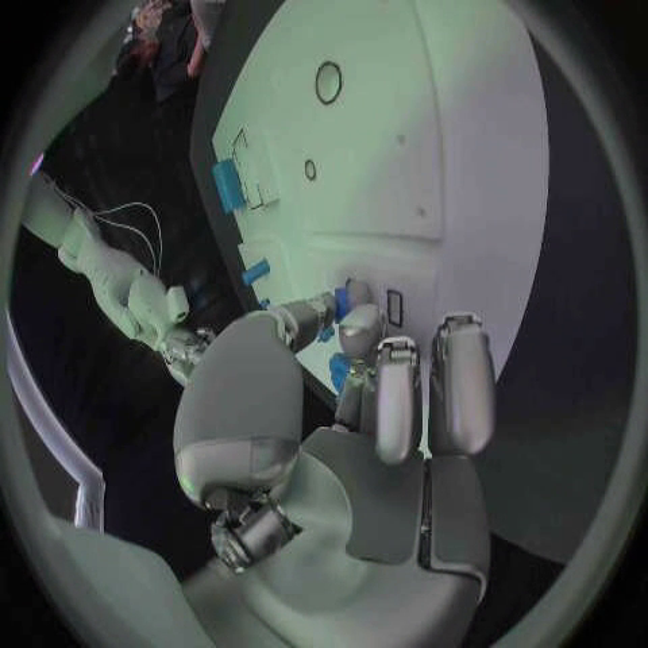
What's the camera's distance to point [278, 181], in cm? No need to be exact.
15 centimetres
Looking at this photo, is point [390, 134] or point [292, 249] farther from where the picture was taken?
Point [292, 249]
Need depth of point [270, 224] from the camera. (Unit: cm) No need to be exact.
20 centimetres
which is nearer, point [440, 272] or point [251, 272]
Point [440, 272]
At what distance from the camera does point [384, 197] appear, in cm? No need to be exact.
9 centimetres
